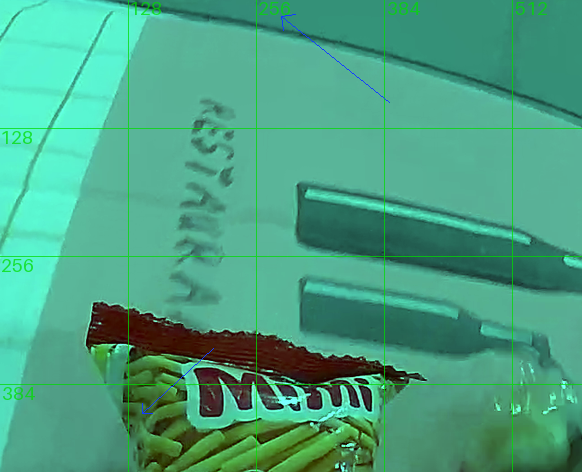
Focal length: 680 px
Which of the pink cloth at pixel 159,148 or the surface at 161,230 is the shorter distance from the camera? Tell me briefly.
Should be the surface at 161,230.
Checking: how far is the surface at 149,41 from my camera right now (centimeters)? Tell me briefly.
It's 34.9 cm away.
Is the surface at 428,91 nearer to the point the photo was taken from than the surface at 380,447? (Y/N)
N
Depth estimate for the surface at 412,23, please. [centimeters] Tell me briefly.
137.1 cm from the camera.
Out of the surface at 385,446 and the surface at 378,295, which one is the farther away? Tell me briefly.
The surface at 378,295 is farther.
